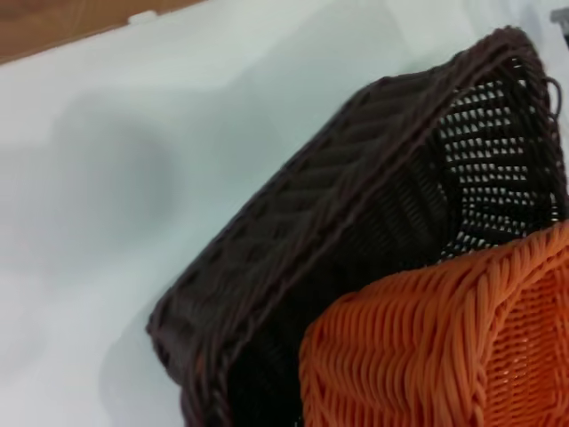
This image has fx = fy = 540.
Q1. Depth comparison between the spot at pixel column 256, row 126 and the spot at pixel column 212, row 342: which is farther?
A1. The spot at pixel column 256, row 126.

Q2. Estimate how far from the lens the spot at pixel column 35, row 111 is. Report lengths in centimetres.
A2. About 24.9 cm.

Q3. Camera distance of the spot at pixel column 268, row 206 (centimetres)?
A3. About 30.4 cm.

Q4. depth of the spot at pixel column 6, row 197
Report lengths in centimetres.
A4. About 24.6 cm.

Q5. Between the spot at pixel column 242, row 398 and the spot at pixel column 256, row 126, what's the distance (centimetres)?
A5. About 16.9 cm.

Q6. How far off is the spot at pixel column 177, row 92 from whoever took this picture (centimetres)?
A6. About 29.3 cm.

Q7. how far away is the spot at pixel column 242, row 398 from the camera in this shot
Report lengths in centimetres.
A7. About 33.8 cm.

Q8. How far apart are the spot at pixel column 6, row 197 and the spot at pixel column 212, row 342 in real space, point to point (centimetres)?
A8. About 11.7 cm.

